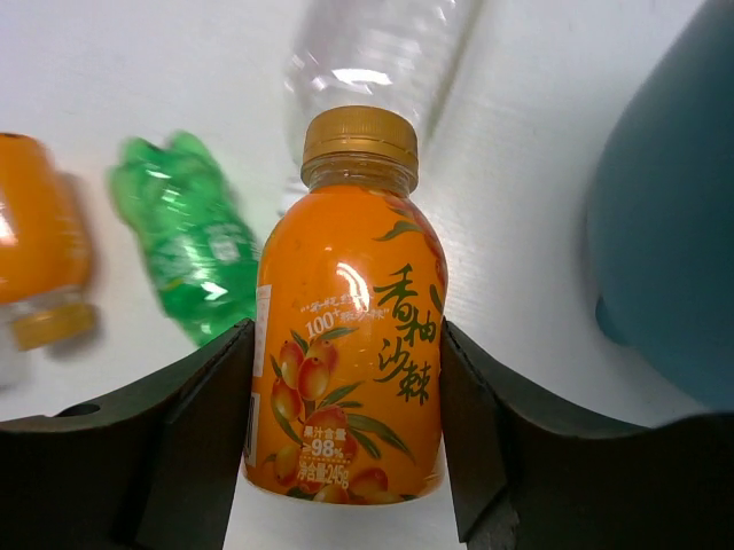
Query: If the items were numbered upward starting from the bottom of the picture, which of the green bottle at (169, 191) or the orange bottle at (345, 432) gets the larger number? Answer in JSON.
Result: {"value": "the green bottle"}
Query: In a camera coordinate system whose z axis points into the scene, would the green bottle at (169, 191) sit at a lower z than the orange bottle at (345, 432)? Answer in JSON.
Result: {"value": "no"}
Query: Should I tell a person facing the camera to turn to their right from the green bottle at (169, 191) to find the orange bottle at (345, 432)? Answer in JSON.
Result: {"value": "no"}
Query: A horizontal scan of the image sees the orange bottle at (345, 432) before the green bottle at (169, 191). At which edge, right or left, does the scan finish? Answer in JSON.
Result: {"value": "left"}
